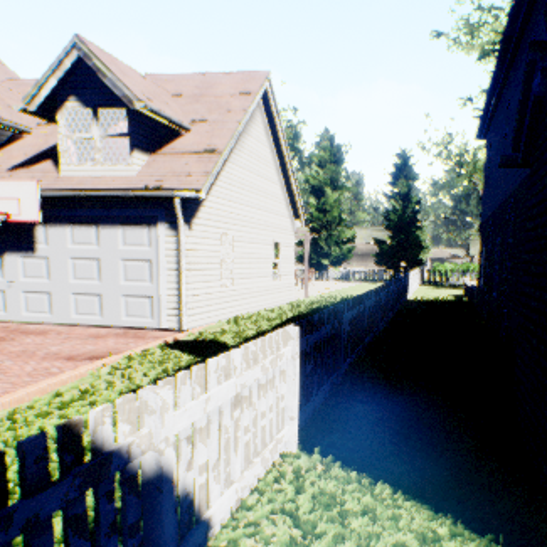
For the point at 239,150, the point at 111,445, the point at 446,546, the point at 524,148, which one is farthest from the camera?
the point at 239,150

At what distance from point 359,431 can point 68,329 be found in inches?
429

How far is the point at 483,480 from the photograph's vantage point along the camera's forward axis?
14.4ft

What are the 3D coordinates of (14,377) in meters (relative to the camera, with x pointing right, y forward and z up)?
(-4.20, 9.37, -1.79)

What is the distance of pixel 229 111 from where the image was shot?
16.9 m

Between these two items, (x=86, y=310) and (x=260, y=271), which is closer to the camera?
(x=86, y=310)

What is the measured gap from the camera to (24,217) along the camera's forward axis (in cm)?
1495

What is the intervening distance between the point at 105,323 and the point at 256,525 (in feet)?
38.5

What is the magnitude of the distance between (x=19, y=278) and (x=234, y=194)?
6.40 m

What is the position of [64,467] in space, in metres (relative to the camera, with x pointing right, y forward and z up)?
(-0.82, 2.19, -0.78)

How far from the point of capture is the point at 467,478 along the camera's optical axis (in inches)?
174

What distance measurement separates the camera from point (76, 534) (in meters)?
2.24

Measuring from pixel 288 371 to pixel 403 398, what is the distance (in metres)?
2.55

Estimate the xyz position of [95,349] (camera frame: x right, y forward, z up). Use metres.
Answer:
(-3.72, 11.95, -1.69)

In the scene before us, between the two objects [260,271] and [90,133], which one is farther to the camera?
[260,271]

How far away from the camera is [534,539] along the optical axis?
3.49m

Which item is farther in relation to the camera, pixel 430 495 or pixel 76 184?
pixel 76 184

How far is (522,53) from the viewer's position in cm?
1192

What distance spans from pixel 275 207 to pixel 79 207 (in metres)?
7.98

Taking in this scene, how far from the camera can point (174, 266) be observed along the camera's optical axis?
1429 cm

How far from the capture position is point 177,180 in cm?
1422

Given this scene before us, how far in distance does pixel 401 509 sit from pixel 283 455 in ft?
5.06

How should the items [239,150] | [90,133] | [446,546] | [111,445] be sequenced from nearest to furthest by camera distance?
[111,445], [446,546], [90,133], [239,150]
